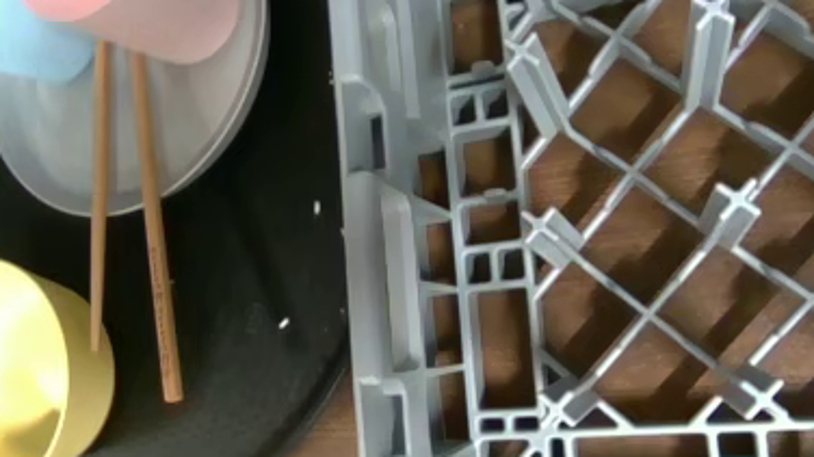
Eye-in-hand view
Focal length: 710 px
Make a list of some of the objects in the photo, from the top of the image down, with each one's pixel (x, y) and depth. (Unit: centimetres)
wooden chopstick: [102, 76]; 36.5 cm
wooden chopstick: [154, 237]; 33.0 cm

